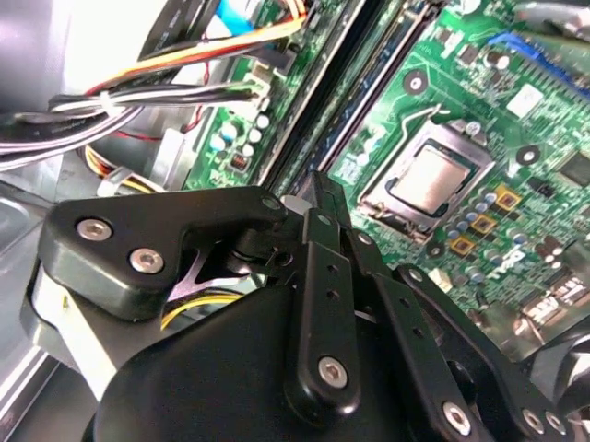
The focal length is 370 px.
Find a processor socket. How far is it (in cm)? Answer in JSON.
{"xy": [420, 184], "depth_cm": 20.0}
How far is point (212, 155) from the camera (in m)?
0.20
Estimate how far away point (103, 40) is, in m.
0.19
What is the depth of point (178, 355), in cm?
6.2
